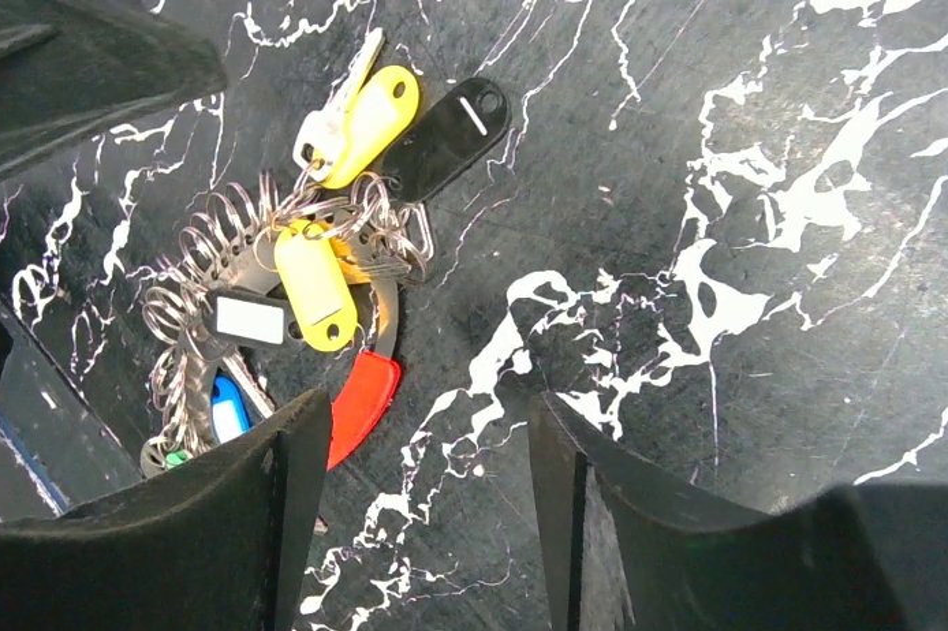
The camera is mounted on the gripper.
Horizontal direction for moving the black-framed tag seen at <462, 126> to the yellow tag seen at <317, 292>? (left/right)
Left
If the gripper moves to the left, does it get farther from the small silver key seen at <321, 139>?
No
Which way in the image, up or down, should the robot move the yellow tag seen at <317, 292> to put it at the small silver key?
Up
